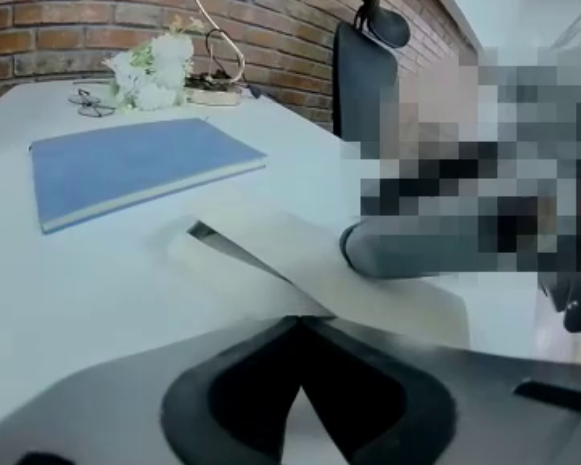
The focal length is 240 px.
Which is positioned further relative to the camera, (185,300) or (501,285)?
(501,285)

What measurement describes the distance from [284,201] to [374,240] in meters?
0.14

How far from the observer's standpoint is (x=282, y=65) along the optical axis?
70.7 centimetres

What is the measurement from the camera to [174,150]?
22.7cm

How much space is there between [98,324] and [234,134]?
291mm

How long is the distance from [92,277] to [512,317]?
31.4 cm

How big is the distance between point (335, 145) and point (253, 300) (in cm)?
32.8

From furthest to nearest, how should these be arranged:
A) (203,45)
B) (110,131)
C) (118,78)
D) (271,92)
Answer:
(271,92)
(203,45)
(118,78)
(110,131)

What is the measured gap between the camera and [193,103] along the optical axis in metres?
0.39

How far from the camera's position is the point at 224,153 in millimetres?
245

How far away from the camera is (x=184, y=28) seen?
288 mm

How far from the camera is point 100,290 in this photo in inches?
4.42

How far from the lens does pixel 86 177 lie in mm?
161

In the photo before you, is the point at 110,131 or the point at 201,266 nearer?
the point at 201,266

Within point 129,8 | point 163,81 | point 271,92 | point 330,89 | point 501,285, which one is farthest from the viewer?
point 330,89

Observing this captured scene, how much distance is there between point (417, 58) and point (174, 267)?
155.9 centimetres

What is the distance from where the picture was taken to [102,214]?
150mm

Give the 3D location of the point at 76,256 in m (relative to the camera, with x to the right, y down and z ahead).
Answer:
(-0.128, 0.018, 0.121)

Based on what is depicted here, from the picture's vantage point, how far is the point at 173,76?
0.33 meters

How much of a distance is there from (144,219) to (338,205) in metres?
0.18

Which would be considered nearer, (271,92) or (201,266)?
(201,266)

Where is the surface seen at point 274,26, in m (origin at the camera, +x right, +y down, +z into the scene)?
(-0.055, -0.637, 0.597)

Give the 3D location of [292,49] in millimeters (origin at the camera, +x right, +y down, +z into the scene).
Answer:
(2, -618, 683)
